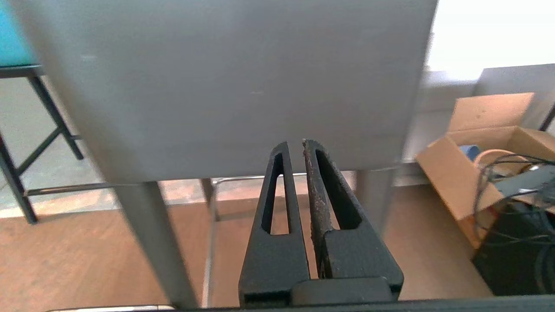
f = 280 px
Relative to the camera, point (x=195, y=214) sits at a depth of 101.0 cm.
From the viewpoint of this photo, point (x=184, y=124) is 30.3 cm away.
Point (x=241, y=163) is at a depth of 34.0 cm.
Seen from the camera, point (x=451, y=283) lies at a depth of 78.2 cm.
The photo places point (x=115, y=285) at a depth of 81.5 cm.
The estimated depth of point (x=195, y=52) from the camera is 26.3 cm.
Seen from the camera, point (x=208, y=120) lies at a depth of 30.4 cm.
